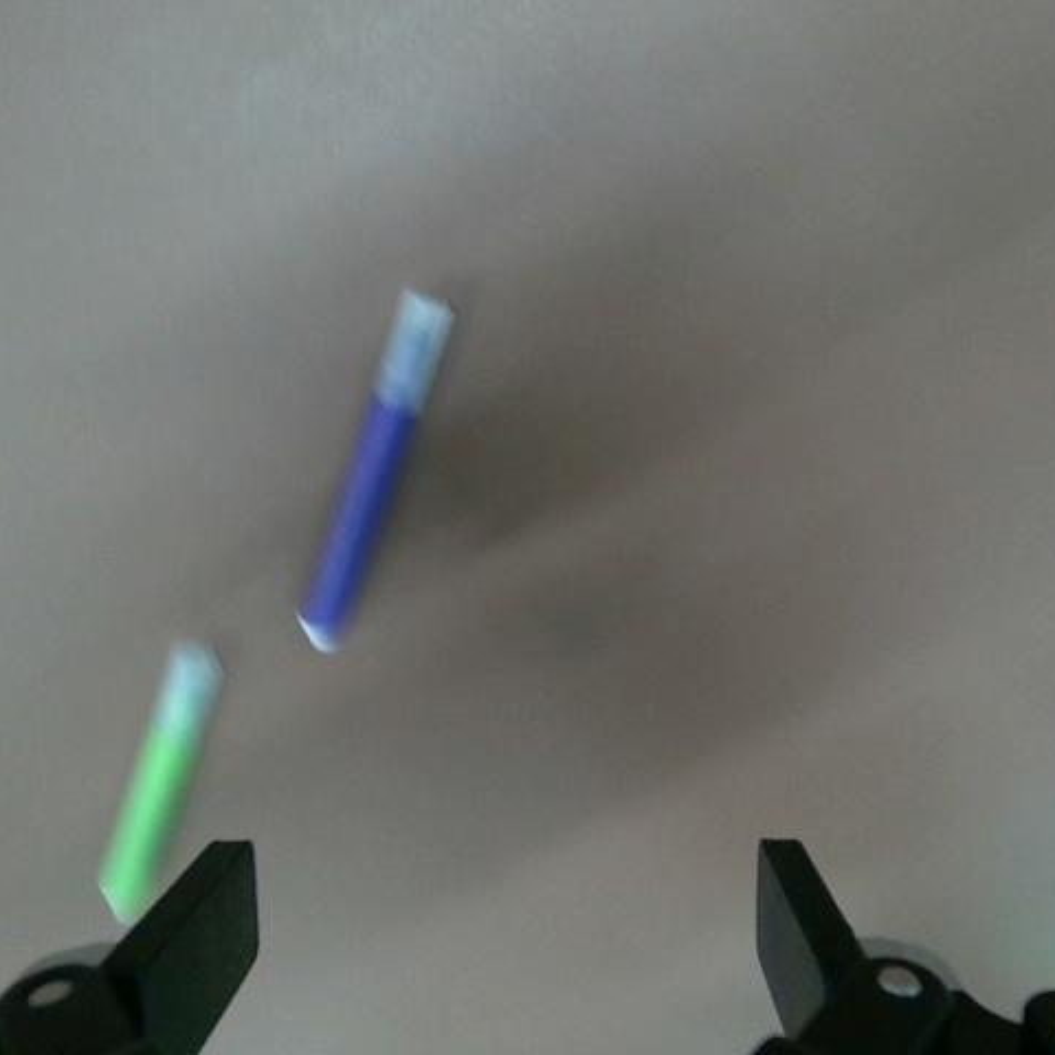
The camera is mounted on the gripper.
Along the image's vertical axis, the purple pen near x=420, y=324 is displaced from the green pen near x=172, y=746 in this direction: up.
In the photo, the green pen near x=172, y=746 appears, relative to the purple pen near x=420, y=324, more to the left.
